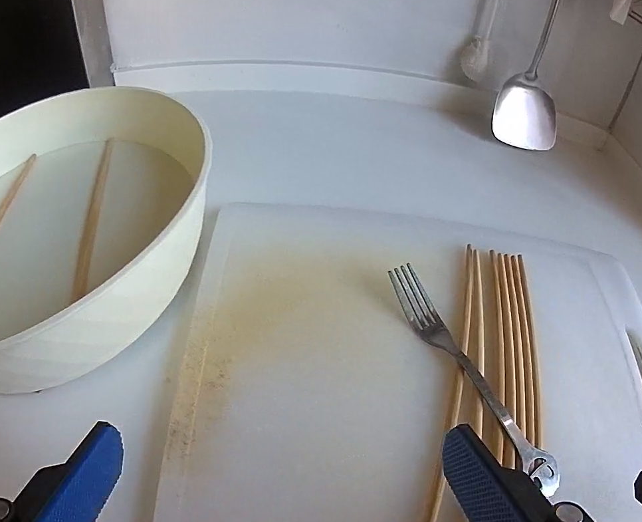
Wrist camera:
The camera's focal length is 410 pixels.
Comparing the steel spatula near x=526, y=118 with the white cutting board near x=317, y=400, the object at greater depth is the steel spatula.
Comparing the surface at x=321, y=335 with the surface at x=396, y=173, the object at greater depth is the surface at x=396, y=173.
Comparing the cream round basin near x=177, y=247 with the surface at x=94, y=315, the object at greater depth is the cream round basin near x=177, y=247.
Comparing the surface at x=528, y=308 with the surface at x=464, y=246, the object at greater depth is the surface at x=464, y=246.
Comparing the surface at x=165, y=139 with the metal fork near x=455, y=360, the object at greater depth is the surface at x=165, y=139.
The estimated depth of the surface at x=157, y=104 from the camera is 31.0 centimeters.
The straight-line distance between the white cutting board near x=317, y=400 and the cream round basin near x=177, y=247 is 11.6 centimeters.
